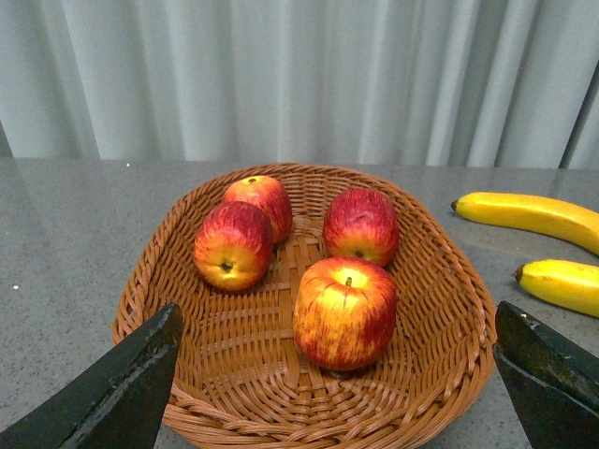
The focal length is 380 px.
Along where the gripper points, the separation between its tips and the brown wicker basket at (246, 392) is 0.078 metres.
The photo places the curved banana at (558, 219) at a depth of 0.428 metres.
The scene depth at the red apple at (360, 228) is 0.315 metres.
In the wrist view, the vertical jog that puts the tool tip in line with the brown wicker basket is 0.140 metres down.
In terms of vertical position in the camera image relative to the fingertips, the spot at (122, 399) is further down.
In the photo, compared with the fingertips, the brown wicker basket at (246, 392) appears lower.
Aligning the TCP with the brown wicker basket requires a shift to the left.
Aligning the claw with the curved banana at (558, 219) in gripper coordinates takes 0.291 metres to the right and 0.134 metres down.
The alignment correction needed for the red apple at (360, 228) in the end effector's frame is 0.043 metres to the right and 0.087 metres down.
